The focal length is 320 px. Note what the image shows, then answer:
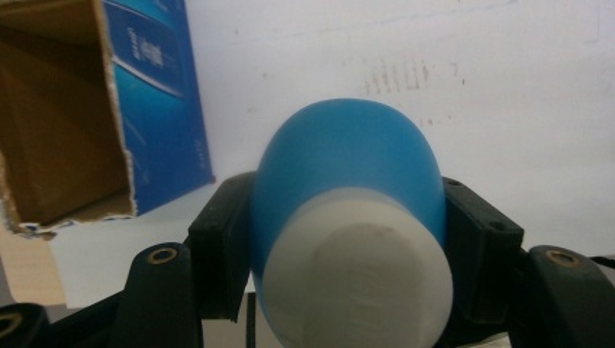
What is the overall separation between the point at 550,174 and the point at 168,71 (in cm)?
45.2

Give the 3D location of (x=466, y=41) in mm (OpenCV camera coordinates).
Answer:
(171, -144, 337)

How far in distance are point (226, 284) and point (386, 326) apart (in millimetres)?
36

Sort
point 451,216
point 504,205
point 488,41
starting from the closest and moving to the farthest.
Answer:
point 451,216
point 488,41
point 504,205

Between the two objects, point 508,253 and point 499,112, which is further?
point 499,112

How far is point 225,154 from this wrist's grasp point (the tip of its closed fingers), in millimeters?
268

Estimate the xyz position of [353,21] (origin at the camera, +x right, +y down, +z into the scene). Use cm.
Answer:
(4.9, -16.5, 33.6)

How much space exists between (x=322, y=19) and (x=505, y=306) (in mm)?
330

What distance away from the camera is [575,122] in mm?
381

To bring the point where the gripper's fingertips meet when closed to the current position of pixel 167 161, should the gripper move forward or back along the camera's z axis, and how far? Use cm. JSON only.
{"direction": "forward", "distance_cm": 14.1}

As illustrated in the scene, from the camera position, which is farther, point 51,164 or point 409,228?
point 51,164

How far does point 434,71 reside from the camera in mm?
341

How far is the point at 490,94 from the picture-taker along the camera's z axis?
1.149 feet

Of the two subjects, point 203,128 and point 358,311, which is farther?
point 203,128

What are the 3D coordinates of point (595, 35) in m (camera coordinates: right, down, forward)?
(0.332, -0.161, 0.362)

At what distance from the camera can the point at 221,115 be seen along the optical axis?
0.353 meters

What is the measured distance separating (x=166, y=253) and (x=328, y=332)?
3.9 centimetres

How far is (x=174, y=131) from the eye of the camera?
0.275m

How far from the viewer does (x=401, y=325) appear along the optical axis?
6.0 centimetres

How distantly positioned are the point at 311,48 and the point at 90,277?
398mm

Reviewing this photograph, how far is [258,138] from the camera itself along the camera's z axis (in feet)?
1.169

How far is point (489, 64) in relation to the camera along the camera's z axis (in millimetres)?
340

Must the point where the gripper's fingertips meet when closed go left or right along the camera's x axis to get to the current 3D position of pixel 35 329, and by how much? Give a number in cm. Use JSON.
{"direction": "left", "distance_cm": 5.6}

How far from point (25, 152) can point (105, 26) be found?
0.115m

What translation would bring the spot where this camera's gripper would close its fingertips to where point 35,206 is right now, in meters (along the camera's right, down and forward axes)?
(-0.206, 0.016, 0.112)

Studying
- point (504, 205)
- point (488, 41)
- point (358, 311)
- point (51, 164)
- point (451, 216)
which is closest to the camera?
point (358, 311)

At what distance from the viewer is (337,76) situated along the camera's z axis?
34.4cm
